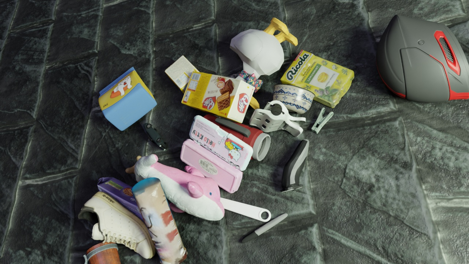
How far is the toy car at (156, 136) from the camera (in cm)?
105.7
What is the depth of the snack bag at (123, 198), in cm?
95.9
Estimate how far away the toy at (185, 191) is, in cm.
88.8
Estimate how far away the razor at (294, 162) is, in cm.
88.7
